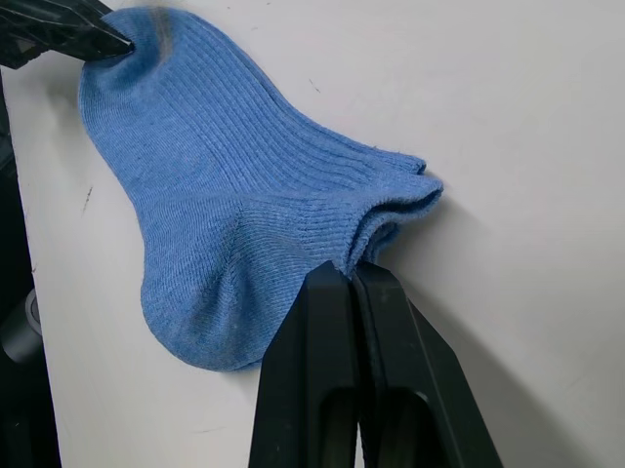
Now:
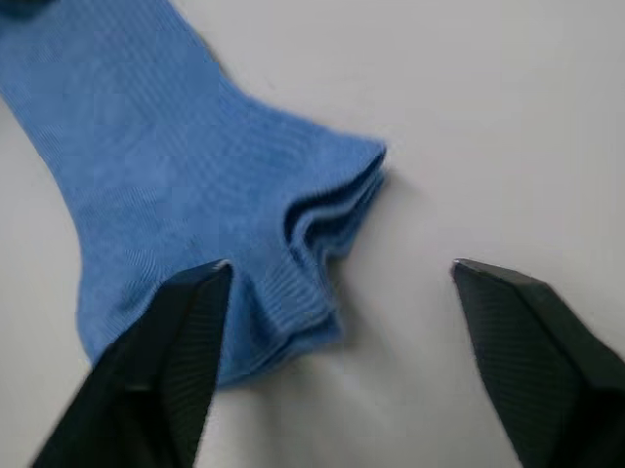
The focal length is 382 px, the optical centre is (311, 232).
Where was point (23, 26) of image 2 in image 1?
[112, 65]
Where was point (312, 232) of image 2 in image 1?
moved
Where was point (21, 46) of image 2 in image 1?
[111, 82]
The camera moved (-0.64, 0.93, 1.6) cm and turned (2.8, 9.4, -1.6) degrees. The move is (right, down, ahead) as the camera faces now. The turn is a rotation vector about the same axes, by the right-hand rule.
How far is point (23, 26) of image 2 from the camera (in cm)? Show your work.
Same point in image 1: (112, 65)
Lens distortion: small
Without the rotation = (112, 65) rotated by (-2.8, -9.4, 1.6) degrees = (35, 64)
Disparity in y = 64 - 26 = 38 px
Pixels from centre = 64 - 232 = -168 px
Depth = (focal length · move down - pixels from centre · move ahead) / disparity = (382 · 0.93 - (-168) · 1.6) / 38 = (355.26 - (-268.8)) / 38 = 624.06 / 38 = 16.4 cm
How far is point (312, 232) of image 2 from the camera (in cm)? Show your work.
Same point in image 1: it moved, so can't triangulate
Depth by eye ≈ 10.7 cm
